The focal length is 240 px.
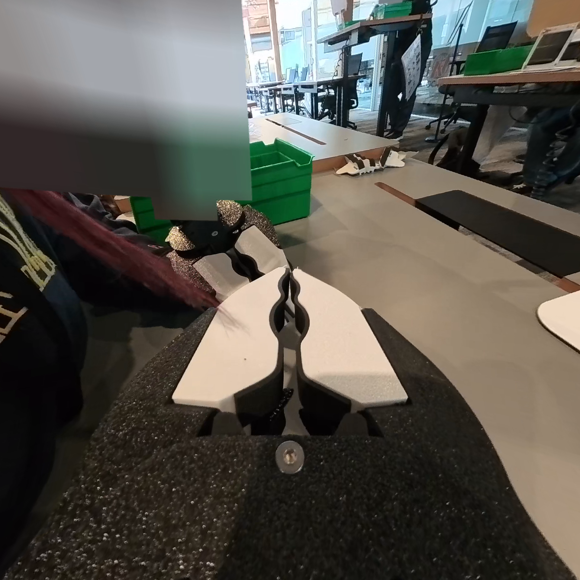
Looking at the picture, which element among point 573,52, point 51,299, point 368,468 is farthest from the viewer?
point 573,52

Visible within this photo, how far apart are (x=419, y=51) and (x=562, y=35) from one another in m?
1.790

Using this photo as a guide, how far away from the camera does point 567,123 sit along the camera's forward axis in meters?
1.388

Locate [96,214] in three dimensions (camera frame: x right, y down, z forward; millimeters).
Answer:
(-260, -101, 327)

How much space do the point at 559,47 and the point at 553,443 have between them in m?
2.015

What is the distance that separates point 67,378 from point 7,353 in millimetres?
49

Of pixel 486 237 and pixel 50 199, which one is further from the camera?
pixel 486 237

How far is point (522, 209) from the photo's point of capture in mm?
392

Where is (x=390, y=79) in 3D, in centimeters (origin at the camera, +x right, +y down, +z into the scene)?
(110.4, -231.9, 268.2)

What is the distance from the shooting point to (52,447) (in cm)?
18.5

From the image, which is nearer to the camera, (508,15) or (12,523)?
(12,523)

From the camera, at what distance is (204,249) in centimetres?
21.1

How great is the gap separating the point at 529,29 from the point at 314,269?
79.35 inches

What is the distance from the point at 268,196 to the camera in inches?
15.83

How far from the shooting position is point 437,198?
455 mm

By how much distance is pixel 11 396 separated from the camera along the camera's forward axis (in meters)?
0.157

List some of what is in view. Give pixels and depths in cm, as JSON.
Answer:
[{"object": "black mat", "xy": [502, 232], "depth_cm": 35.0}]

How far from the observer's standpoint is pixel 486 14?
130.47 inches
